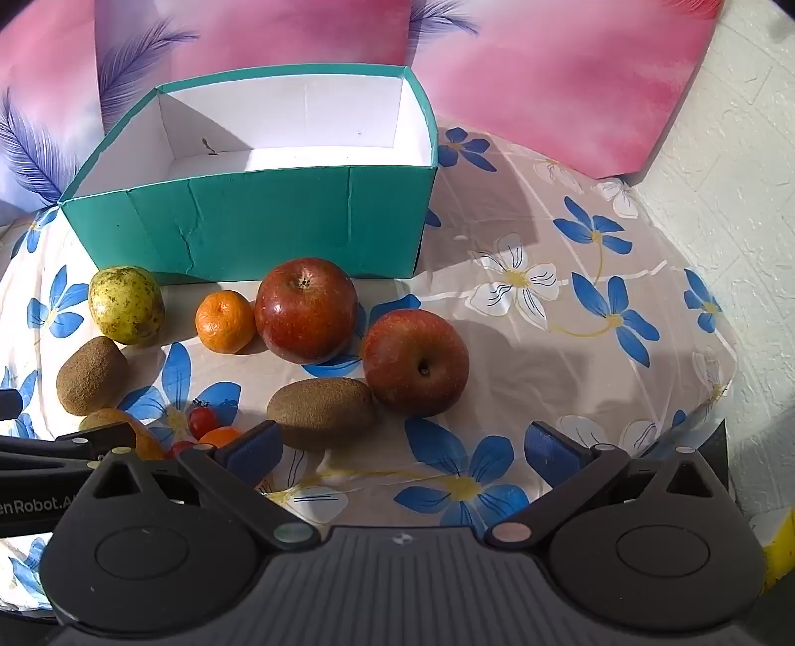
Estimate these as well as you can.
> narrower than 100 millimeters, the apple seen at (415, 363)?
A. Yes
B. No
A
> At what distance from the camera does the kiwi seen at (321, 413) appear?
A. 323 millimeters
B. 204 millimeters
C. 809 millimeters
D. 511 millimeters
B
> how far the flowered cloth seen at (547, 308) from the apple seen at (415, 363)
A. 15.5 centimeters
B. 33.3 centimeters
A
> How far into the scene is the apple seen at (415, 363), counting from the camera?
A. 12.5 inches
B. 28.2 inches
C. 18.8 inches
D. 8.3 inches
D
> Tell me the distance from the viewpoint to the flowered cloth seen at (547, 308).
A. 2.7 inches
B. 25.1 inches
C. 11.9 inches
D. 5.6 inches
C
